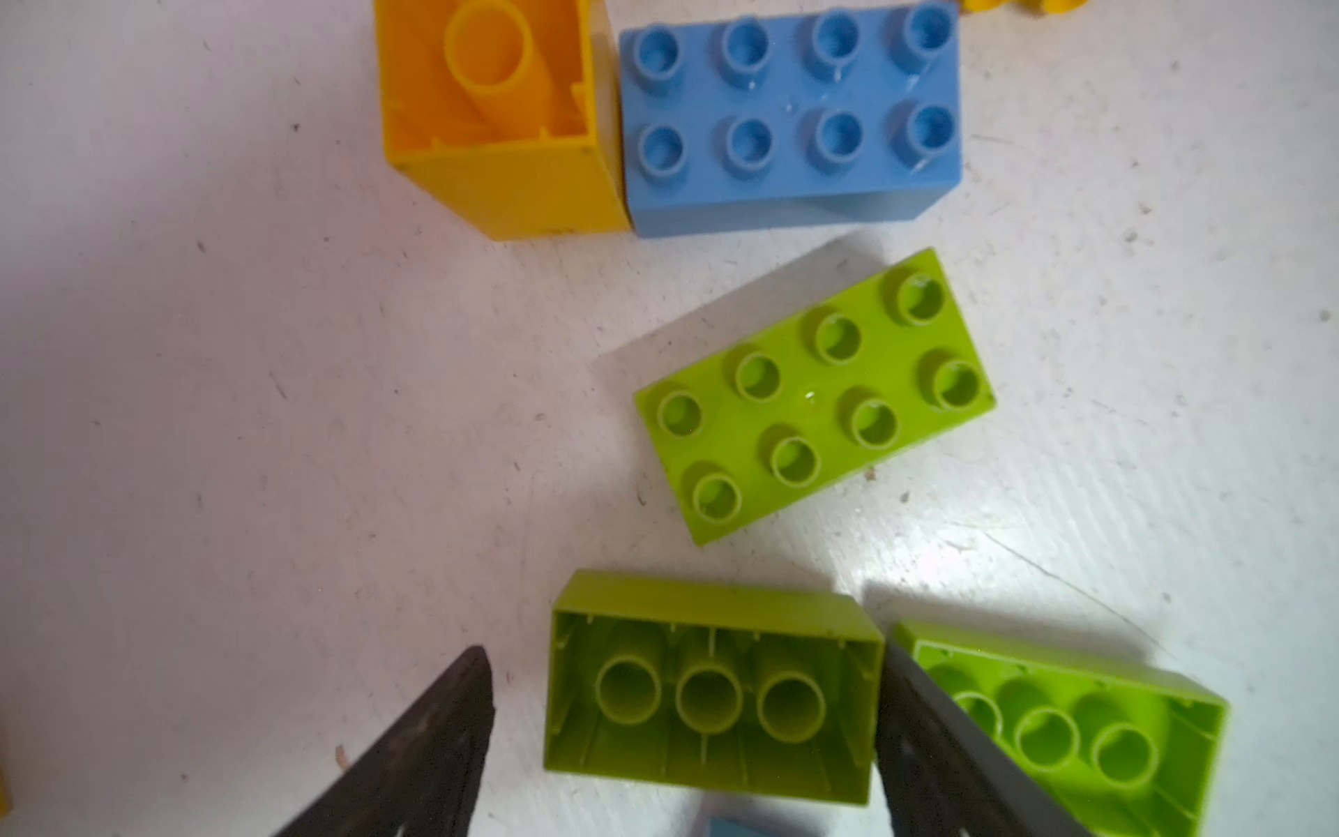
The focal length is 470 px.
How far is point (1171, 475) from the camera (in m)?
0.107
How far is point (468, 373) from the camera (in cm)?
11.3
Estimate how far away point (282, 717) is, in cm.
11.9
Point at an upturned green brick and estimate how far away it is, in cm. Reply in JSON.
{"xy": [713, 696], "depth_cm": 9.3}
